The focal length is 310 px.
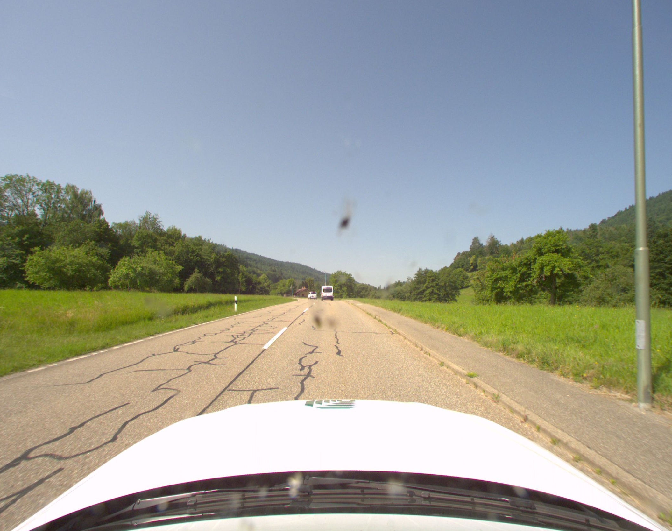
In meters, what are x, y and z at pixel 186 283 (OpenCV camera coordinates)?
(-34.95, 4.22, 70.56)

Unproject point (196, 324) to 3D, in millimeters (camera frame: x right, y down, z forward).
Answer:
(-5845, 2457, 12552)

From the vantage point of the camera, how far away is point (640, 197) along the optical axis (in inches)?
154

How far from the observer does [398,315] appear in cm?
1502

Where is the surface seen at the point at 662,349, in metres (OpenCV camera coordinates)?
(5.10, 1.31, 4.95)

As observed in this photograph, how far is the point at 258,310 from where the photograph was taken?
22520 mm

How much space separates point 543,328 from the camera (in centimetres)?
729

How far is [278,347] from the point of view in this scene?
755 centimetres

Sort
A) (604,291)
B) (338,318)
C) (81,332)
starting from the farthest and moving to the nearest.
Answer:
(604,291) > (338,318) > (81,332)

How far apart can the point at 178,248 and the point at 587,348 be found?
86.2 m

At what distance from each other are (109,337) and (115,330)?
141 cm

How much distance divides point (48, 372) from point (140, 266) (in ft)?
95.0

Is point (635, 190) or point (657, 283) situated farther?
point (657, 283)

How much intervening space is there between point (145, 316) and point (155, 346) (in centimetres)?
561

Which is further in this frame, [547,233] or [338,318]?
[547,233]

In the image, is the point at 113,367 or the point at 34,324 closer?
the point at 113,367

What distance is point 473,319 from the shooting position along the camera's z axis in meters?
10.0

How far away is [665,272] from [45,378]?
239 ft

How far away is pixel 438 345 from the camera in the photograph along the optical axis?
723 cm

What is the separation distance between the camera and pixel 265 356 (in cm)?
656

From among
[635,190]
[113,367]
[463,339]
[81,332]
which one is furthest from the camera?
[81,332]

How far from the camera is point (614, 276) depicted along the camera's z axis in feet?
142

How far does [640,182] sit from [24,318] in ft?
47.9
